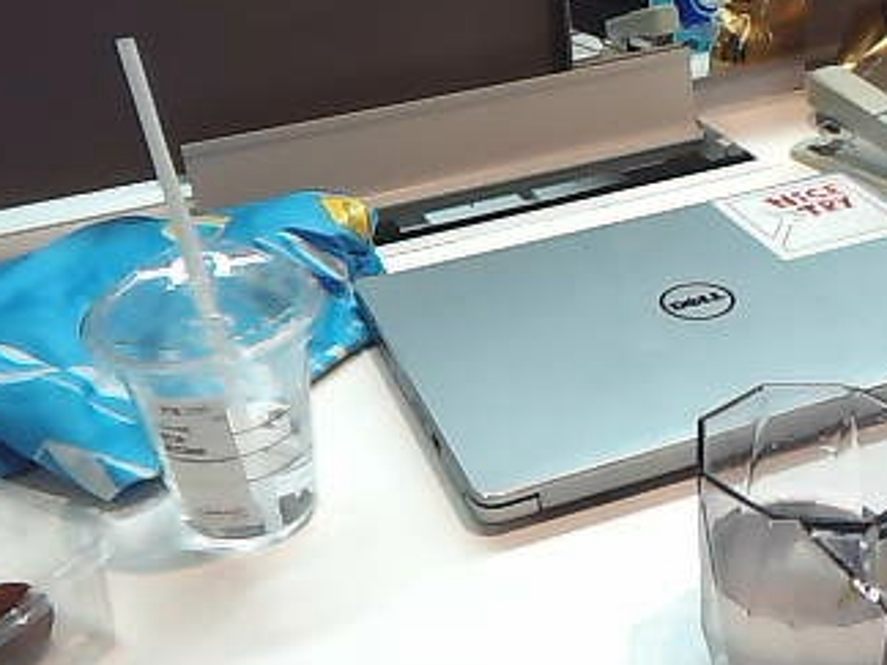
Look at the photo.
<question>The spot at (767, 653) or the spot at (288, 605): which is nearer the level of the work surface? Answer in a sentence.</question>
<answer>It's the spot at (288, 605).</answer>
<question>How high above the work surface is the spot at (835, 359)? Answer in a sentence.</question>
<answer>It's 0.8 inches up.</answer>
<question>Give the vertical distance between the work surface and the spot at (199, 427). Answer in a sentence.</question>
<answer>Its height is 2.8 inches.</answer>
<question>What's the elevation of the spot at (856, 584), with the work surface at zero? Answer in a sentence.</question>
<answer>It's 3.4 inches up.</answer>
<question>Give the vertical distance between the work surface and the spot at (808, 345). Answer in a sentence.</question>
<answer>It's 0.8 inches up.</answer>
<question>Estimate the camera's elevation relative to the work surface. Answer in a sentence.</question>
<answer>It's 13.6 inches up.</answer>
